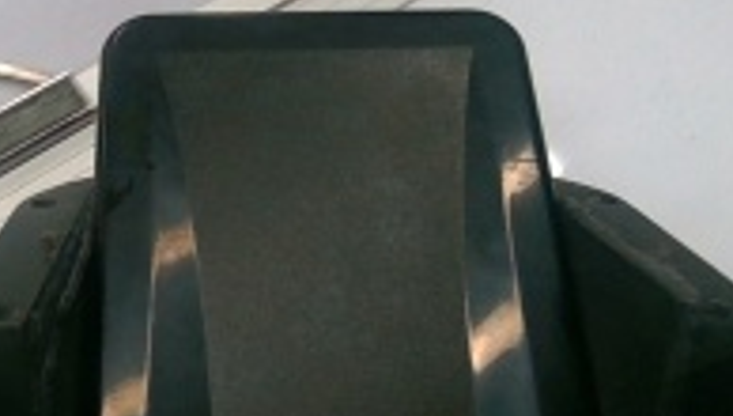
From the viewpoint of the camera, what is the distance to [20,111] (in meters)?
0.110

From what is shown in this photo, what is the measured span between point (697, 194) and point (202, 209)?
3.11 inches

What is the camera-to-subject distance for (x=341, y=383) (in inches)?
2.80

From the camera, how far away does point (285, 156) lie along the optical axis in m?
0.081

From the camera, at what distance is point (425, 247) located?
0.079 meters

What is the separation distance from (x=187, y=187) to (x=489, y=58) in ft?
0.114

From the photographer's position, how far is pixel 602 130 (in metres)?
0.129

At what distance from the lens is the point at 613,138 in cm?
12.9

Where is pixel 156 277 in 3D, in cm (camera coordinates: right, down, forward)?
(-1.9, 0.6, 7.2)

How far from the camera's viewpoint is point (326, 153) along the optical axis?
0.082 m

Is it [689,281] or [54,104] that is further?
[54,104]

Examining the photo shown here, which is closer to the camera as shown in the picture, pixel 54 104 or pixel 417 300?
pixel 417 300

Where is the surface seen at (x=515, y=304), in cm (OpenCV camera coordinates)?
(1.3, 0.9, 7.8)

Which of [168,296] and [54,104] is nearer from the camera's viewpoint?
[168,296]

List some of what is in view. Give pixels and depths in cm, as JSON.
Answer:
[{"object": "black eraser", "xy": [315, 327], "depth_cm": 7.3}]

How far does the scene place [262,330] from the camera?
0.072 metres
